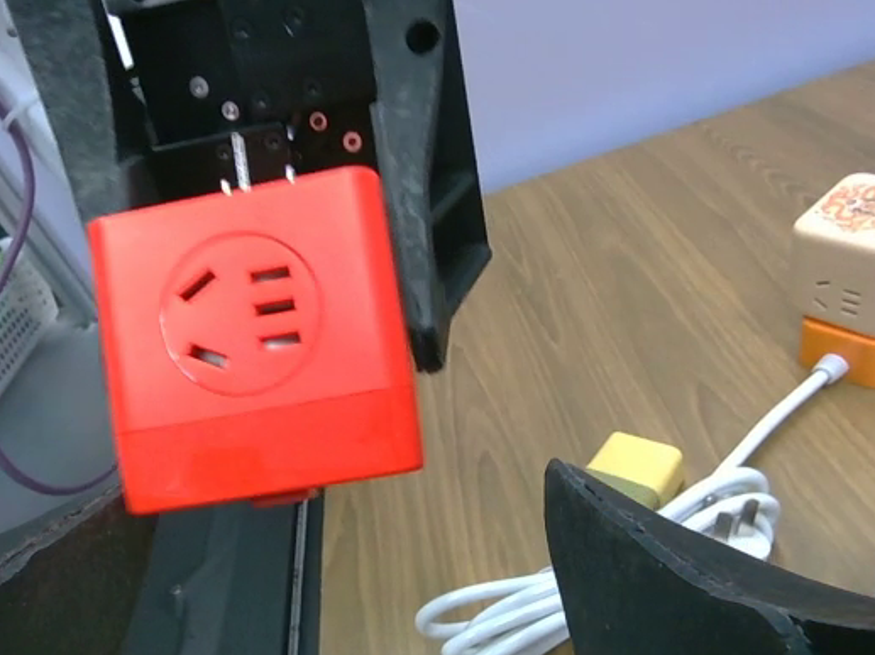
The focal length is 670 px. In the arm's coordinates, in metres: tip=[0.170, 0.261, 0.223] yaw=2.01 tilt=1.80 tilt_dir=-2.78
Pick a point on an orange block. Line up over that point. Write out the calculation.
Orange block: at (261, 371)
Going straight down, the gripper lands at: (348, 480)
Error right in the image ≈ -0.007 m
Error up in the image ≈ 0.000 m
Image right, in the arm's axes = (cos(yaw), sin(yaw)) = (cos(2.01), sin(2.01)) = (-0.425, 0.905)
Image up, in the arm's axes = (-sin(yaw), cos(yaw)) = (-0.905, -0.425)
Move = error right × image right + error up × image up = -0.007 × (-0.425, 0.905) + 0.000 × (-0.905, -0.425) = (0.003, -0.006) m
Target = tip + move = (0.170, 0.261) + (0.003, -0.006) = (0.173, 0.255) m
Length of the move = √(0.003² + (-0.006)²) = 0.007 m
Lined up before the move (within 0.02 m)? 0.007 < 0.02, so yes
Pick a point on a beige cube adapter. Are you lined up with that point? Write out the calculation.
Beige cube adapter: at (852, 241)
Going straight down, the gripper lands at: (348, 480)
Error right in the image ≈ 0.215 m
Error up in the image ≈ 0.188 m
Image right, in the arm's axes = (cos(yaw), sin(yaw)) = (cos(2.01), sin(2.01)) = (-0.425, 0.905)
Image up, in the arm's axes = (-sin(yaw), cos(yaw)) = (-0.905, -0.425)
Move = error right × image right + error up × image up = 0.215 × (-0.425, 0.905) + 0.188 × (-0.905, -0.425) = (-0.262, 0.115) m
Target = tip + move = (0.170, 0.261) + (-0.262, 0.115) = (-0.092, 0.376) m
Length of the move = √((-0.262)² + 0.115²) = 0.286 m
Lined up (within 0.02 m)? 0.286 ≥ 0.02, so no
